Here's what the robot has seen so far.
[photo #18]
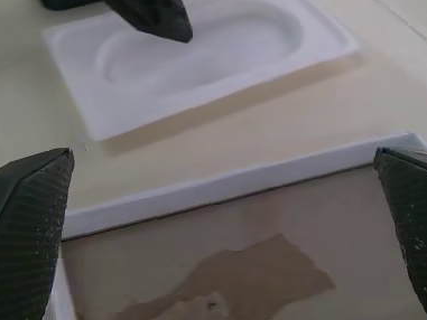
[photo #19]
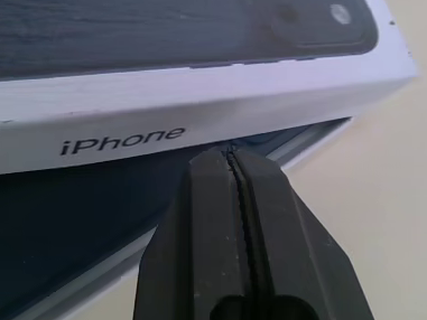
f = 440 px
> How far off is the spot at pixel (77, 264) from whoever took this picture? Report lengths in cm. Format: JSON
{"value_cm": 10.7}
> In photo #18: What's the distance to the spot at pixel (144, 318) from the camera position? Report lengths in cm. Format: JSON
{"value_cm": 17.5}
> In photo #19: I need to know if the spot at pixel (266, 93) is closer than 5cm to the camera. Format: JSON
{"value": false}
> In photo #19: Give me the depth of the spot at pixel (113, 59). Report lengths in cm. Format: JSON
{"value_cm": 9.1}
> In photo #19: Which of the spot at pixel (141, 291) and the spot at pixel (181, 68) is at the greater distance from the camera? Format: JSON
{"value": "spot at pixel (181, 68)"}
